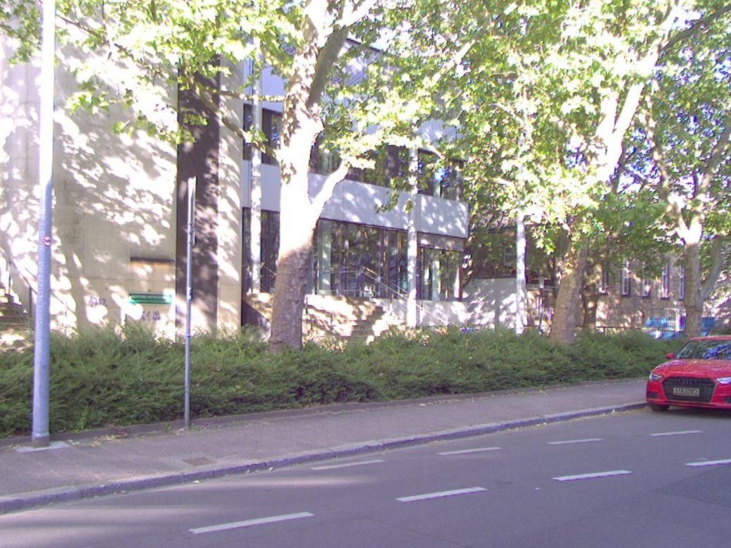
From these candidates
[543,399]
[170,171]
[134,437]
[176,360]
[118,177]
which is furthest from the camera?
[170,171]

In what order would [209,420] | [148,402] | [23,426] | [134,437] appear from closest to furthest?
[23,426] → [134,437] → [148,402] → [209,420]

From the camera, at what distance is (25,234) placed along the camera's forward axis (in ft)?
51.7

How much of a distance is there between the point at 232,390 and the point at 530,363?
8.07 meters

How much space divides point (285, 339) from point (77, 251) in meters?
7.52

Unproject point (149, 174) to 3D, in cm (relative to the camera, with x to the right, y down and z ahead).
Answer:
(-558, -248, 1768)

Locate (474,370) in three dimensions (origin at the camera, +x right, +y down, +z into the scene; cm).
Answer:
(215, 187, 1426)

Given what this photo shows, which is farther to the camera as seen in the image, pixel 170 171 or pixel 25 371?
pixel 170 171

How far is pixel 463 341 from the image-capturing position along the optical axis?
1575 cm

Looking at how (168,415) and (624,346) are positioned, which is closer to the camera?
(168,415)

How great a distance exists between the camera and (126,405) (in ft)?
28.3

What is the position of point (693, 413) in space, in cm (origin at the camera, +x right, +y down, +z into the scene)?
(576, 239, 1303)

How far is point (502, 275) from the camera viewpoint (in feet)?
147

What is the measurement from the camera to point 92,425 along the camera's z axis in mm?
8178

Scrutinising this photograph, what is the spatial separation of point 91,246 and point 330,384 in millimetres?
8328

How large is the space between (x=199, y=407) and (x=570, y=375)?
32.7 feet

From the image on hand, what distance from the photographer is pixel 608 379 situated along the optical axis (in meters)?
17.8

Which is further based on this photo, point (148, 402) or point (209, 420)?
point (209, 420)

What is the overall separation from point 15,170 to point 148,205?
128 inches

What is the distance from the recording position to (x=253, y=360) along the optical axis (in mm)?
10890

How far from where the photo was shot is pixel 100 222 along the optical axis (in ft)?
54.5

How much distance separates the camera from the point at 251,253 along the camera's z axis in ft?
69.6

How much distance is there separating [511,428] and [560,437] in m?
1.08
